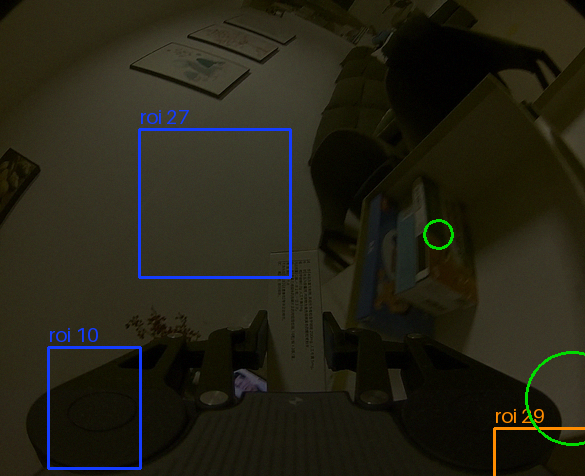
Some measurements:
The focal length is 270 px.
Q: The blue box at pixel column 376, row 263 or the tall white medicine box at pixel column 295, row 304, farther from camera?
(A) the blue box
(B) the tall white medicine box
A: A
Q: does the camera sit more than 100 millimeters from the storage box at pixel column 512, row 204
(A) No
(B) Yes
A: B
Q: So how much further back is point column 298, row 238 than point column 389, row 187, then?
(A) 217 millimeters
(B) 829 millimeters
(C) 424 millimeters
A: B
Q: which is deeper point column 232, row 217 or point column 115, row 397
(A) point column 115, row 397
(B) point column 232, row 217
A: B
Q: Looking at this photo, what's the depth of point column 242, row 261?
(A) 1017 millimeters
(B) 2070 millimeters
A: A
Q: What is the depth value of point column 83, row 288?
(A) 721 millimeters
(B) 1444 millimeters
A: A
